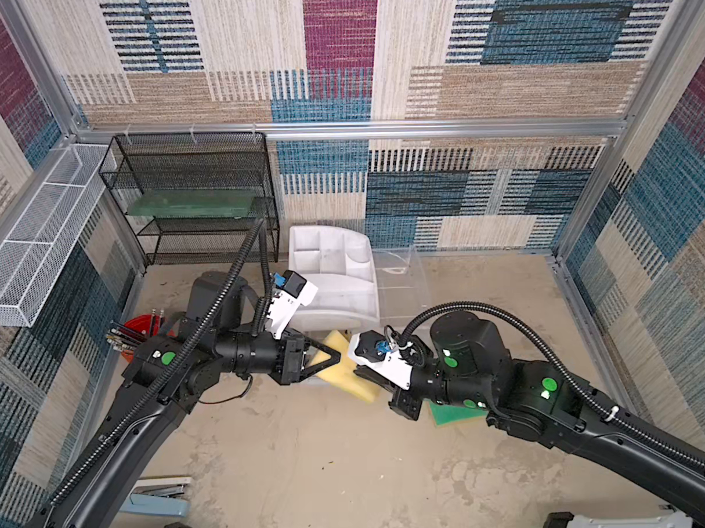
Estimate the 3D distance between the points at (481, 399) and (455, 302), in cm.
12.0
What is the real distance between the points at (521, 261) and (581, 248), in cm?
15.1
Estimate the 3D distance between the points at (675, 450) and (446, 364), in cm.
22.5
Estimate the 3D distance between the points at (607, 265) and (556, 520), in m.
0.66
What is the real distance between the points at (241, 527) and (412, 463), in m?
0.34
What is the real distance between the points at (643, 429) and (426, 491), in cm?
49.5
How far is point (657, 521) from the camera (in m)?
0.54
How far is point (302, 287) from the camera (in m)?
0.60
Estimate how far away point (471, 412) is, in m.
0.92
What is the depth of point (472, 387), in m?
0.51
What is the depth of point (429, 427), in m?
0.92
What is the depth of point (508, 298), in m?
1.15
